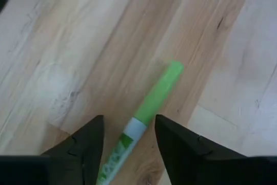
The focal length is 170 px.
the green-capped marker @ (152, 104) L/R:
right
